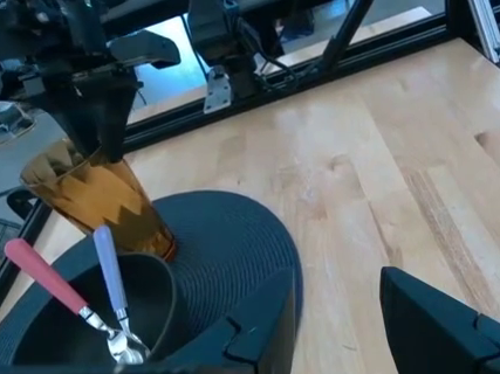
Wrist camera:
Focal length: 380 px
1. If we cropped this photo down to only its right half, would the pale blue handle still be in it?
no
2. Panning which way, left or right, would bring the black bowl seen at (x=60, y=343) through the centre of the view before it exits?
left
